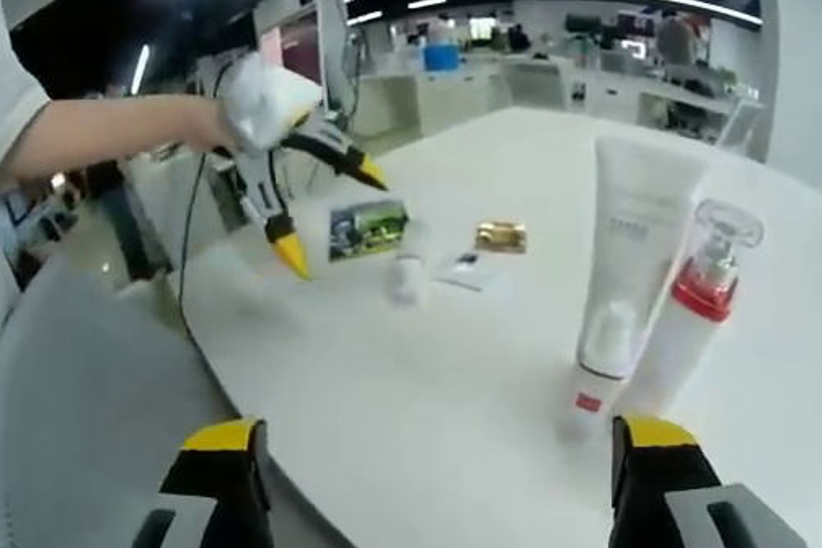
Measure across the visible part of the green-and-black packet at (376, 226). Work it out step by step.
Physical size ~ 12.0 cm
Opposite edges: (327, 236), (407, 220)
Apparent size = sqrt((407 - 327)**2 + (236 - 220)**2) = 82 px
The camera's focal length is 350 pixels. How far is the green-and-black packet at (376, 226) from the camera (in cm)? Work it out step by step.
Distance from the camera = focal length * physical size / apparent size = 350 * 12.0 / 82 = 51.2 cm
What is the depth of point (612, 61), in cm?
313.9
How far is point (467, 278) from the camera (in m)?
0.38
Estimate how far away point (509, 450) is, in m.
0.22
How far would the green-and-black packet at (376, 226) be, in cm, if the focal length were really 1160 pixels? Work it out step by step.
Distance from the camera = focal length * physical size / apparent size = 1160 * 12.0 / 82 = 169.8 cm
